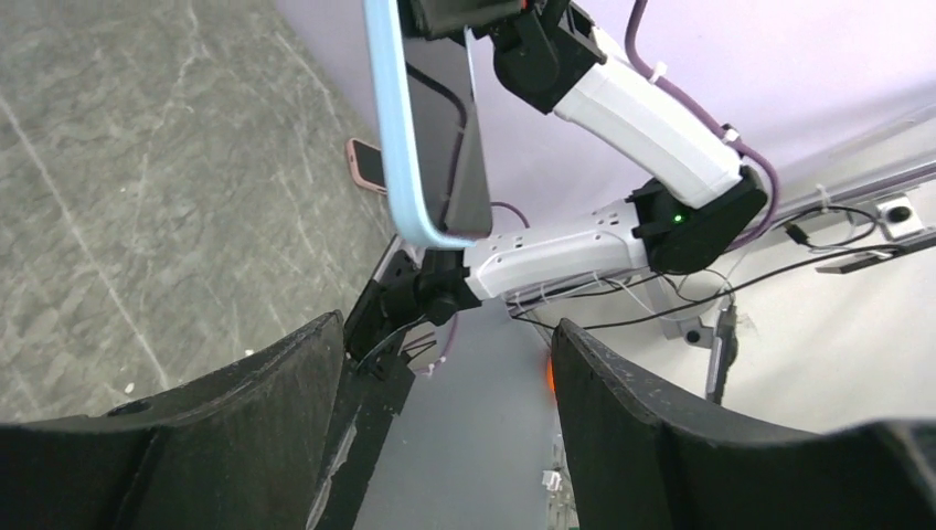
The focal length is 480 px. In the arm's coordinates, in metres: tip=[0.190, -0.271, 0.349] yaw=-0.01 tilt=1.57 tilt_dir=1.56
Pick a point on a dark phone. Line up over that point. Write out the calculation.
Dark phone: at (443, 134)
Spot straight below the gripper: (47, 487)
Error right in the picture ≈ -0.022 m, ignoring height (the point only appears right of the landing spot because of the viewpoint)
Error up in the picture ≈ 0.064 m
Picture right, in the arm's axes = (cos(yaw), sin(yaw)) = (cos(-0.01), sin(-0.01)) = (1.000, -0.010)
Picture up, in the arm's axes = (-sin(yaw), cos(yaw)) = (0.010, 1.000)
Move = error right * picture right + error up * picture up = -0.022 * (1.000, -0.010) + 0.064 * (0.010, 1.000) = (-0.021, 0.064) m
New position = tip + move = (0.190, -0.271) + (-0.021, 0.064) = (0.169, -0.207) m
Distance to move = sqrt((-0.021)^2 + 0.064^2) = 0.067 m
Lined up already (within 0.02 m)? 0.067 >= 0.02, so no
